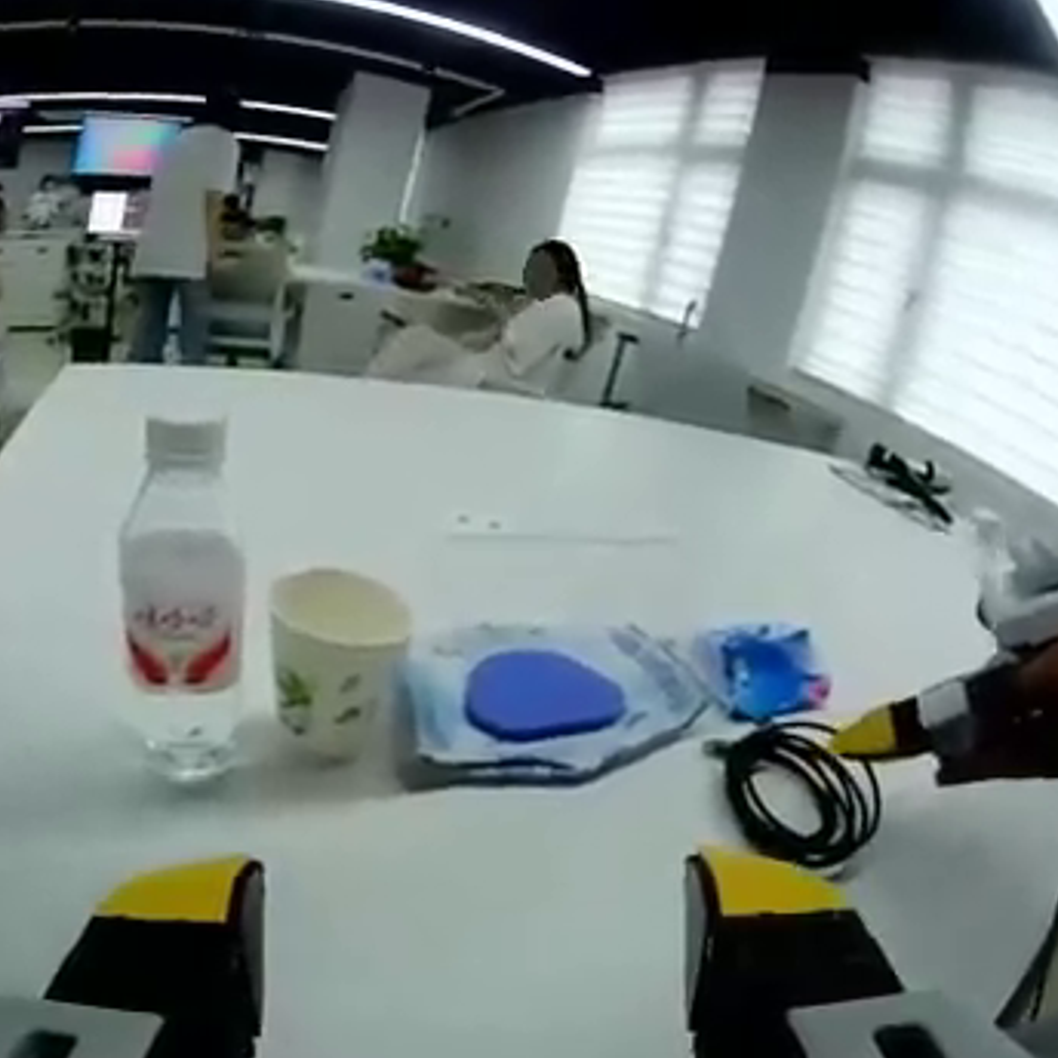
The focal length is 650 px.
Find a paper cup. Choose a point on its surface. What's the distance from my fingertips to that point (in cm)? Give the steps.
Where the fingertips would meet: pixel (461, 827), depth ≈ 12.4 cm
Paper cup: pixel (336, 659), depth ≈ 28.7 cm
Forward = object depth - fingertip depth = 28.7 - 12.4 = 16.3 cm
Right of the fingertips ≈ -5.9 cm
Down from the fingertips ≈ -1.3 cm
Distance = √(forward² + right² + down²) = √(16.3² + (-5.9)² + (-1.3)²) = 17.4 cm
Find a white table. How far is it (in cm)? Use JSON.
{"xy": [481, 475], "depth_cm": 77.6}
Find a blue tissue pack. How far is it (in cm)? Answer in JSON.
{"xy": [767, 668], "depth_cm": 49.4}
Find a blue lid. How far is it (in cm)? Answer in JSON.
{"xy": [530, 696], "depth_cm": 39.6}
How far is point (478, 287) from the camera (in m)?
3.49
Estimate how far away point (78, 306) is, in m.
3.33
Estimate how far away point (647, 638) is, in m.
0.48
